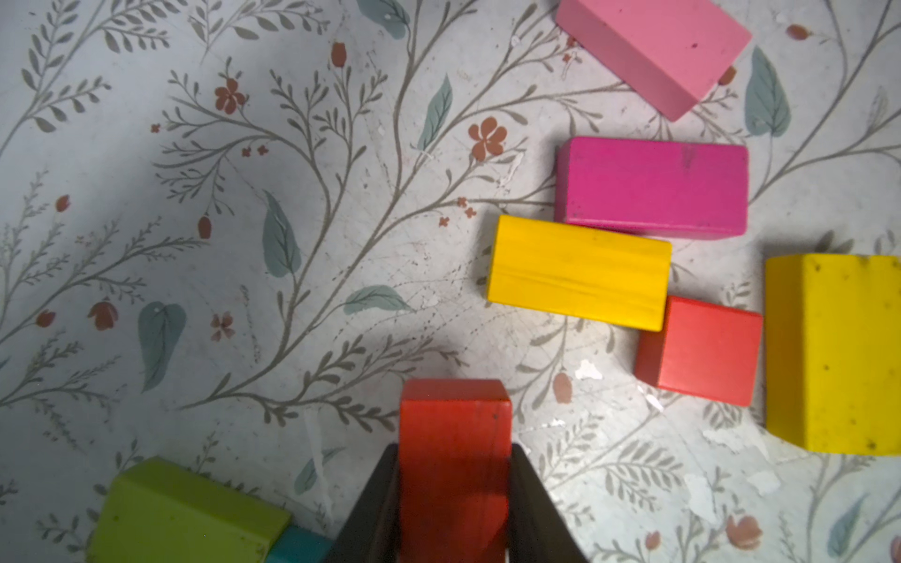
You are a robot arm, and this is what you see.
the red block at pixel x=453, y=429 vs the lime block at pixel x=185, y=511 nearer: red block
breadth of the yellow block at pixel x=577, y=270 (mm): 28
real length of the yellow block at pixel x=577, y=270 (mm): 59
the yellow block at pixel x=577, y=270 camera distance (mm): 106
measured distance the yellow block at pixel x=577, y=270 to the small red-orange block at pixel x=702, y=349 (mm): 46
